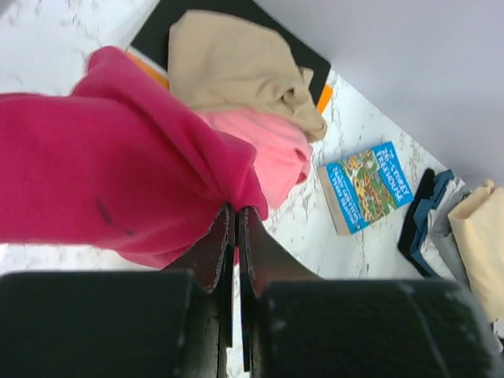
Q: Next: the red cloth or the blue book, which is closer to the camera?
A: red cloth
Q: Grasp planning: width of the blue book? Answer in m. Just the number.
A: 0.128
